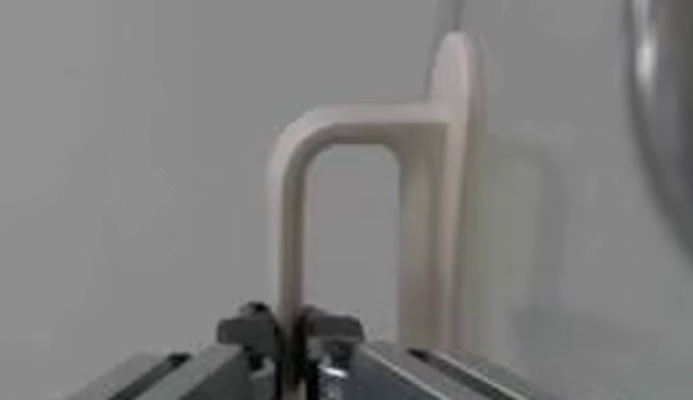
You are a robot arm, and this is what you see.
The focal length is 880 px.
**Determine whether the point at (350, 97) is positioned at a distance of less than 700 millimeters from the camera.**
yes

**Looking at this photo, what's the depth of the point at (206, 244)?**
573 millimeters.

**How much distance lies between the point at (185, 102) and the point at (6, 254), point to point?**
approx 161 millimeters

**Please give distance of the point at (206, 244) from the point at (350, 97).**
Roughly 134 millimeters.

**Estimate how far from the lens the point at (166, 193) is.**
Close to 563 millimeters.

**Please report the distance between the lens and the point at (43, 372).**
593 millimeters from the camera.

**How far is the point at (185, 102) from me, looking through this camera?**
546 millimeters, roughly.

